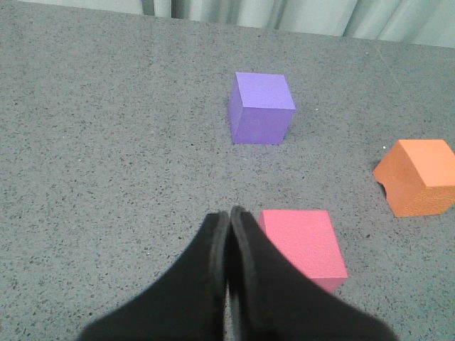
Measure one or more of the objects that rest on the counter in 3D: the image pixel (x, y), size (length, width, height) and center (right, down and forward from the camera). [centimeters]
- purple cube: [261, 109], [6.3, 6.0, 6.0], [3.5, -7.1, 41.5] cm

